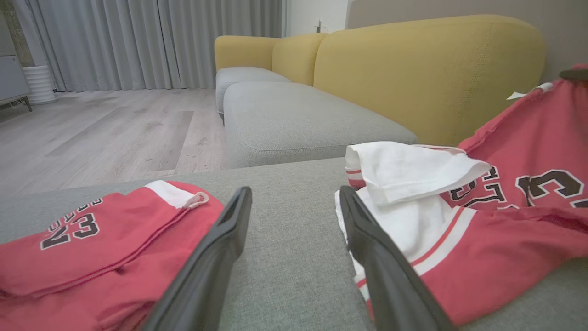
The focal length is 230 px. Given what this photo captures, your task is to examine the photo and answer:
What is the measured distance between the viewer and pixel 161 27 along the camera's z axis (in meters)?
2.744

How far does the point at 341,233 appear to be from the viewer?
219 millimetres

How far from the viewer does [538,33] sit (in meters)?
0.572

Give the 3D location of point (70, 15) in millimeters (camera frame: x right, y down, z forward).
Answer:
(-2598, -1856, 2403)

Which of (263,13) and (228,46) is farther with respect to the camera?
(263,13)

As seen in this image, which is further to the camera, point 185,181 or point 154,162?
point 154,162

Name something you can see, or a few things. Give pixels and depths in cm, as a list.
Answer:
- garment [505,230]: 19.5 cm

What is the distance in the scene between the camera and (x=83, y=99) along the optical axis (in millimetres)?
2318

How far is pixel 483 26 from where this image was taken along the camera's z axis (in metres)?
0.556

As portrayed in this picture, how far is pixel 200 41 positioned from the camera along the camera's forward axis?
2.945 m

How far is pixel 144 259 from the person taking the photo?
14.9cm

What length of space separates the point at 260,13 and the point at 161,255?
12.028 ft

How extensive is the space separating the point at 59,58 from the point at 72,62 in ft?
0.475

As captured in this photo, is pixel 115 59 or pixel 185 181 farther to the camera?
pixel 115 59

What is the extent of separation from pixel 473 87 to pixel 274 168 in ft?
1.984

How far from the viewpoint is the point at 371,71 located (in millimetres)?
943

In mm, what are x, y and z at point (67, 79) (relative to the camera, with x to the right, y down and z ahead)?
(-2841, -1208, 2655)

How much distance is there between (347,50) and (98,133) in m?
1.689
